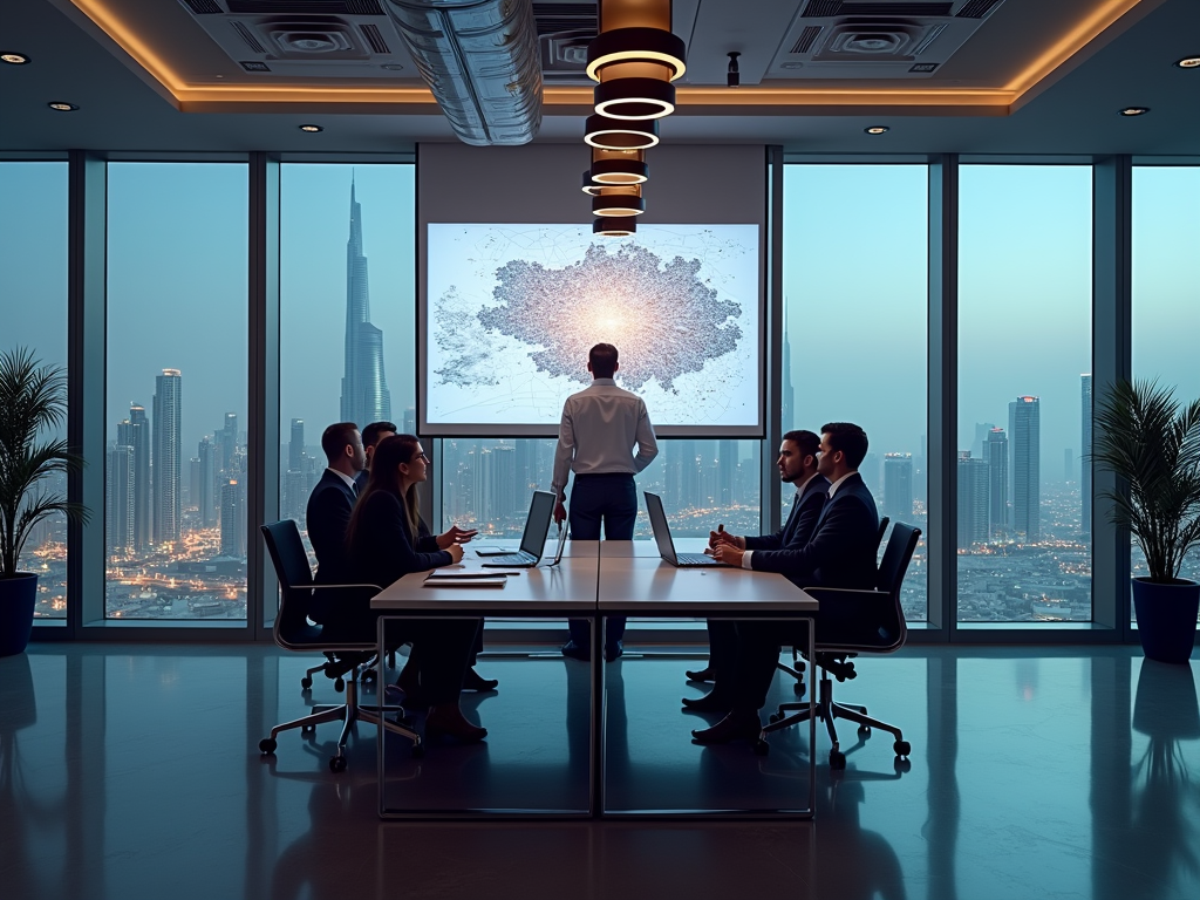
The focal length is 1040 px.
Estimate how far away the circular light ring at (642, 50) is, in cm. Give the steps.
Edge pixels: (587, 54), (686, 52)
Actual size ≈ 37.3 cm
Size in pixels = sqrt((686 - 587)^2 + (54 - 52)^2) = 99 px
Distance from the camera = focal length * actual size / size in pixels = 1040 * 37.3 / 99 = 391.8 cm
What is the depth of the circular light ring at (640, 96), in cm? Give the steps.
Edge pixels: (594, 99), (675, 99)
Actual size ≈ 32.1 cm
Size in pixels = 675 - 594 = 81 px
Distance from the camera = focal length * actual size / size in pixels = 1040 * 32.1 / 81 = 412.1 cm
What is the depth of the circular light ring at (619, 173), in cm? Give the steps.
Edge pixels: (590, 172), (647, 172)
Actual size ≈ 28.7 cm
Size in pixels = 647 - 590 = 57 px
Distance from the camera = focal length * actual size / size in pixels = 1040 * 28.7 / 57 = 523.6 cm
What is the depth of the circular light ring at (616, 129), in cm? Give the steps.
Edge pixels: (585, 130), (658, 137)
Actual size ≈ 32.7 cm
Size in pixels = sqrt((658 - 585)^2 + (137 - 130)^2) = 73 px
Distance from the camera = focal length * actual size / size in pixels = 1040 * 32.7 / 73 = 465.9 cm
